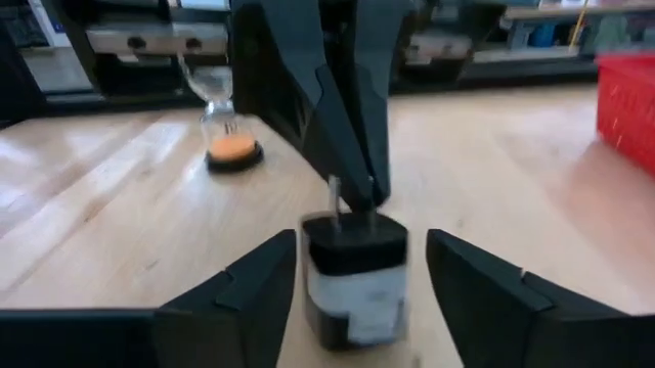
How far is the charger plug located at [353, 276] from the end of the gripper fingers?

0.6in

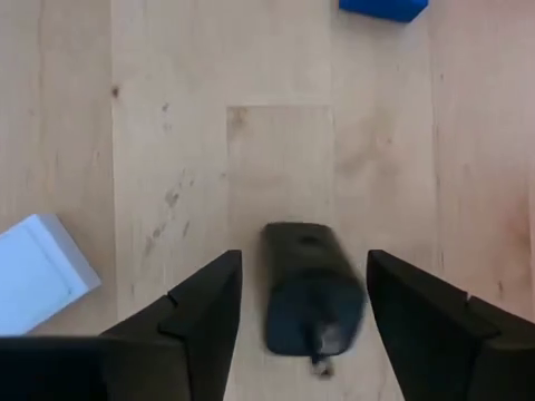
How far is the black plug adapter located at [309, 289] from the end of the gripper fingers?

0.4in

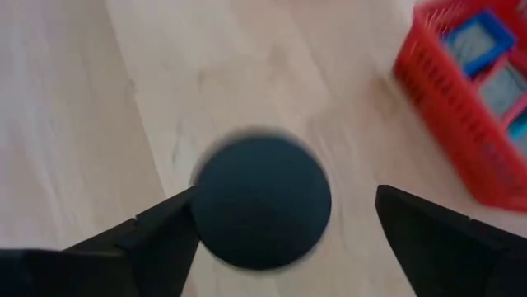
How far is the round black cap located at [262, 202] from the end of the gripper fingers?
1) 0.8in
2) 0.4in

1)

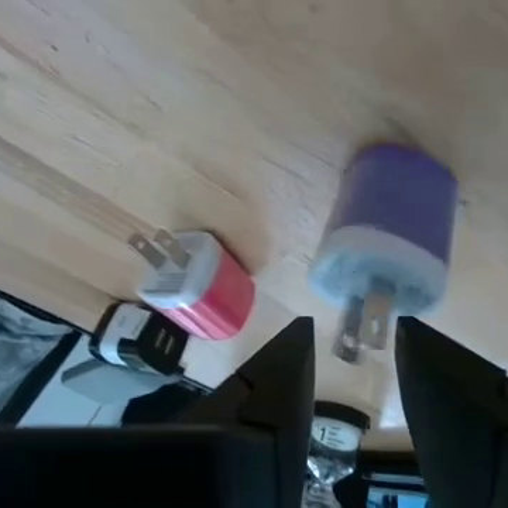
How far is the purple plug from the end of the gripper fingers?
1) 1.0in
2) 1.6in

1)

